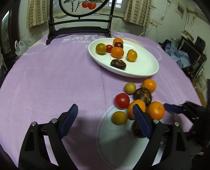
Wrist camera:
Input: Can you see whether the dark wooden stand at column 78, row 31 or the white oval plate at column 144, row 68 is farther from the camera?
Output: dark wooden stand
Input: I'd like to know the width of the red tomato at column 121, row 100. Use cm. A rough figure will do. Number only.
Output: 3
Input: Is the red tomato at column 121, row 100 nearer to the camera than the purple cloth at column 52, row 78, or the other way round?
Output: red tomato
